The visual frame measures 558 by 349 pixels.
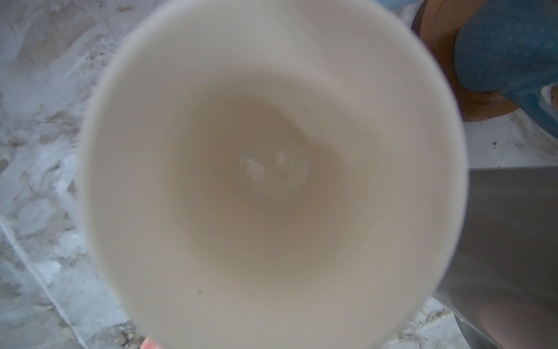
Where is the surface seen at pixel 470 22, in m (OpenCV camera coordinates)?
(0.137, -0.106, 0.138)

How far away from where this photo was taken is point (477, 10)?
136 mm

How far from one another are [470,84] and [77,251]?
32.3 cm

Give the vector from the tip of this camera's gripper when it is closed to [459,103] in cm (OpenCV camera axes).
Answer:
(14.5, -11.0, 5.9)

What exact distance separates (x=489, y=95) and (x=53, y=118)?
33.4cm

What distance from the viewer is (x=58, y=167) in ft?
0.491

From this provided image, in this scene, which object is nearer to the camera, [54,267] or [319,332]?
[319,332]

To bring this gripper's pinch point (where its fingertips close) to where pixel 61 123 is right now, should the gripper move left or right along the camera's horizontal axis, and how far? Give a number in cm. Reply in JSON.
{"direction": "left", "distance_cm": 16.1}

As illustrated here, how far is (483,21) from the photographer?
0.408 ft

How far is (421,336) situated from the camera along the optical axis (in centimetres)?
17.1

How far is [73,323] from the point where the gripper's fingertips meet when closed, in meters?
0.182

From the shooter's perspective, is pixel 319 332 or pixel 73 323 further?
pixel 73 323

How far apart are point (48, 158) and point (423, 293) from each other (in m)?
0.235

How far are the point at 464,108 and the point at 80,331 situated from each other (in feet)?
1.146

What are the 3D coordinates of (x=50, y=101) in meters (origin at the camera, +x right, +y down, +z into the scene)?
(-0.168, -0.059, 0.147)

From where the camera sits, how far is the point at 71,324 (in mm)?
157

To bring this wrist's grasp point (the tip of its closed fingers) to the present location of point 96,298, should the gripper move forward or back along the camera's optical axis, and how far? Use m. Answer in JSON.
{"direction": "forward", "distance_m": 0.063}

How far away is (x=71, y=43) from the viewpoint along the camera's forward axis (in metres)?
0.145

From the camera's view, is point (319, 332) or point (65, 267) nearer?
point (319, 332)

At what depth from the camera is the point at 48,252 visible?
0.153 meters

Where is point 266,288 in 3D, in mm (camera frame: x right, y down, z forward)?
(-3, 33, 66)

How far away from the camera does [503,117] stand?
0.533 ft

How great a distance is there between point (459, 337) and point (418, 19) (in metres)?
0.251

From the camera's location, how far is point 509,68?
0.384 feet

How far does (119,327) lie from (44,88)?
0.597ft
